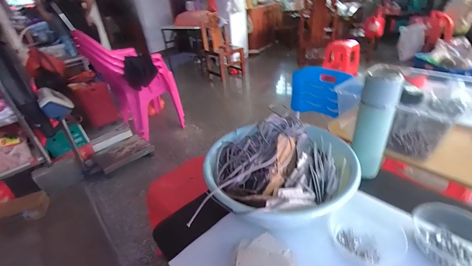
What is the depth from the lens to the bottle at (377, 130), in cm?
51.7
